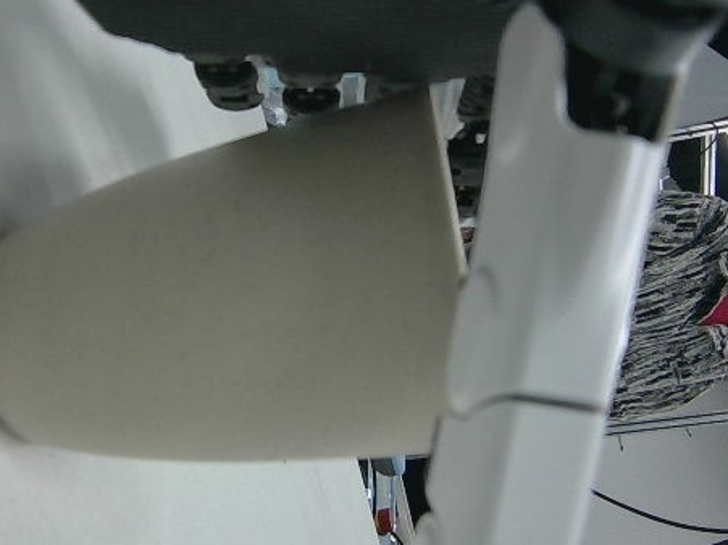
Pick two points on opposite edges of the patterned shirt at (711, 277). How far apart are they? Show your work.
True size ≈ 42.5 cm
Opposite edges: (685, 402), (727, 203)
Size in pixels = √((727 − 685)² + (402 − 203)²) = 203 px
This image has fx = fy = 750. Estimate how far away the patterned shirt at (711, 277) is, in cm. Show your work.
Distance = focal length × true size / size in pixels = 750 × 42.5 / 203 = 157.0 cm
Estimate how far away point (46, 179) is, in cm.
20.5
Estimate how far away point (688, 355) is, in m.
1.518
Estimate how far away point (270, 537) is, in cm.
34.9
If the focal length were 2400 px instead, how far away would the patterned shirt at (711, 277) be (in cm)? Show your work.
Distance = focal length × true size / size in pixels = 2400 × 42.5 / 203 = 502.5 cm
